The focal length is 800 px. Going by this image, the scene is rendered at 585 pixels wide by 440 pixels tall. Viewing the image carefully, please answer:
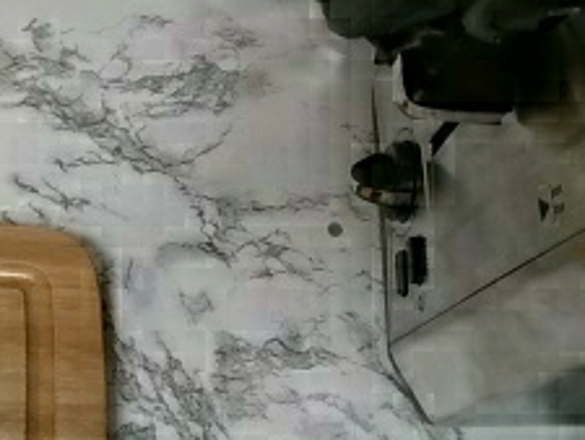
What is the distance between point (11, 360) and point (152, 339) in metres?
0.052

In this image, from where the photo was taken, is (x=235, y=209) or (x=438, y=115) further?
(x=235, y=209)

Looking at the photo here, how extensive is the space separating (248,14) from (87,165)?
0.328 ft

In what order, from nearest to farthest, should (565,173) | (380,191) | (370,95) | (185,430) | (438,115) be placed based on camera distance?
(565,173)
(438,115)
(380,191)
(185,430)
(370,95)

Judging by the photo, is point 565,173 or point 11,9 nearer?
point 565,173

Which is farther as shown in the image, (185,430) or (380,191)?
(185,430)

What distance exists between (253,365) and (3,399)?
0.293 ft

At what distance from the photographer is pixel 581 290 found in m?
0.179

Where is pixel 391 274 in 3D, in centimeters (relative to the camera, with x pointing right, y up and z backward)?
(3.5, -1.9, -28.8)

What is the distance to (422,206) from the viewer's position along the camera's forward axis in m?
0.261

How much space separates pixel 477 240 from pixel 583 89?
0.174ft

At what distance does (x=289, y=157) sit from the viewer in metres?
0.334

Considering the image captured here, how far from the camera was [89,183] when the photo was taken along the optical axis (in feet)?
1.034

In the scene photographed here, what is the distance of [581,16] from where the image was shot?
0.183m

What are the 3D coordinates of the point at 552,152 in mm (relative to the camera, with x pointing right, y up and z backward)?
(60, 16, -186)

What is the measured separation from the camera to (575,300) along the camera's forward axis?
18.2 centimetres

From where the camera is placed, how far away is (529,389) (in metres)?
0.219

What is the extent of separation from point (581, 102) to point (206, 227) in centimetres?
17.1

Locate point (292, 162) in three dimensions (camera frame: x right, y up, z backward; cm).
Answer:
(0.0, 2.4, -33.3)

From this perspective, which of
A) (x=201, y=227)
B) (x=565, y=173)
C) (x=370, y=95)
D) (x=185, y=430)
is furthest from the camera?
(x=370, y=95)

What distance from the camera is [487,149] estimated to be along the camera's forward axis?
21.5 centimetres

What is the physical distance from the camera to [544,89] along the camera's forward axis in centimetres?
19.2

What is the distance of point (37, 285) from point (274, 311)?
89 mm
